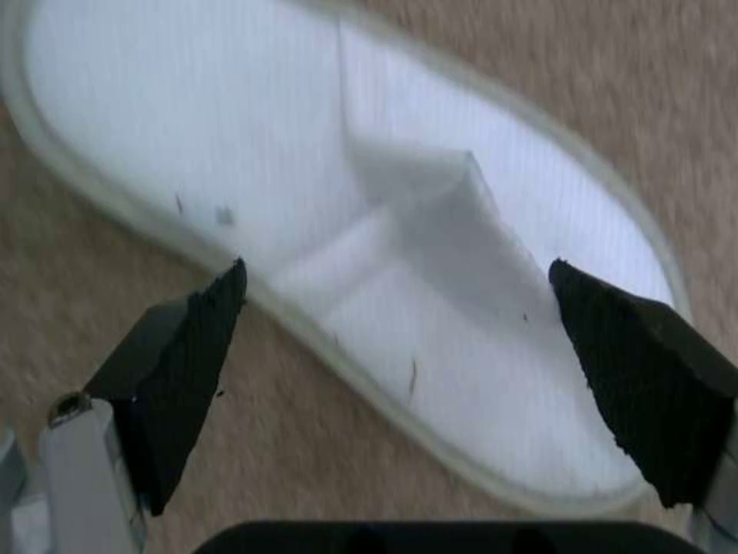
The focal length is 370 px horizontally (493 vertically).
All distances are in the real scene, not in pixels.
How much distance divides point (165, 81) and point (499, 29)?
0.142m

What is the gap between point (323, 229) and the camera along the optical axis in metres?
0.155

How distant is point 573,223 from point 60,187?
215 millimetres

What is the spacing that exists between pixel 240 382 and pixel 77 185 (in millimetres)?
87

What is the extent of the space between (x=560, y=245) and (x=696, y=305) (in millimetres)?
71

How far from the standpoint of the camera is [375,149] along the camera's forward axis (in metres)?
0.154

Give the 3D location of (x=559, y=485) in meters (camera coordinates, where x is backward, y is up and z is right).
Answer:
(-0.167, -0.073, 0.084)

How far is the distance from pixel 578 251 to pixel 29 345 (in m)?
0.227

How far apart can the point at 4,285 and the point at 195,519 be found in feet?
0.329

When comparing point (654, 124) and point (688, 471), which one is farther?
point (654, 124)

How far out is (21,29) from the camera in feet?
0.457

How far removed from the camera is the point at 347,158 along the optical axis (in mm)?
154

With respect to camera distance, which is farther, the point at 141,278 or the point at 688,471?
the point at 141,278

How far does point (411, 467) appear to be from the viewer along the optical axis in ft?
0.534

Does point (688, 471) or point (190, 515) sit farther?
point (190, 515)

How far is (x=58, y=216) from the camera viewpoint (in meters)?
0.148

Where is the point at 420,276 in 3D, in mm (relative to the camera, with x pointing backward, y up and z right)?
(-161, -2, 21)

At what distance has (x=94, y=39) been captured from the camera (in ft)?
0.473

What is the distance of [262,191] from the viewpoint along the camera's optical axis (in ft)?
0.496

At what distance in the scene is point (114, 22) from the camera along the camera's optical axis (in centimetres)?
14.5

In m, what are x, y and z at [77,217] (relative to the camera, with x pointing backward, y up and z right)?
(-0.149, 0.016, -0.119)
